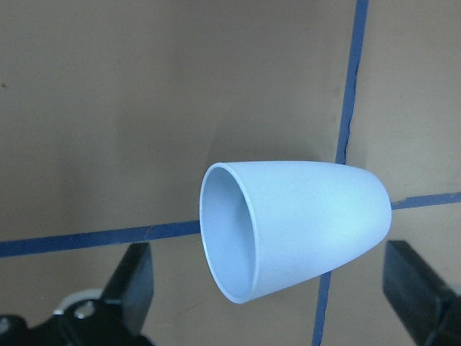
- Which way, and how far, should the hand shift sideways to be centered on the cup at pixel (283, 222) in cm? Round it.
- right 1 cm
